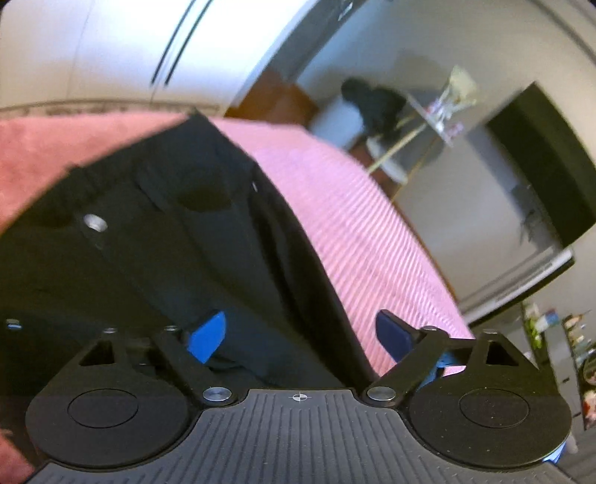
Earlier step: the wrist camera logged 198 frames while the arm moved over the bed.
Q: What is the distance between the camera and the spot at pixel <415, 123>?
A: It's about 149.1cm away.
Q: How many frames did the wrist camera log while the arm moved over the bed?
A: 198 frames
Q: Which sits closer to the camera, the spot at pixel <458, 248> or the spot at pixel <487, 372>, in this frame?
A: That would be the spot at pixel <487, 372>.
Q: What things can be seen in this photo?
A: A dark garment on a pink bedspread, white cabinet doors, a wall-mounted screen, a small table with items on it, cluttered shelves and the gripper.
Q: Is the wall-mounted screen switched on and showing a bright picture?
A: No, it's dark.
Q: How far off is the pink ribbed bedspread seen at <354, 231> from whoever took this picture?
A: About 49.5cm from the camera.
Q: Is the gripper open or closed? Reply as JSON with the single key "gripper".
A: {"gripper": "open"}
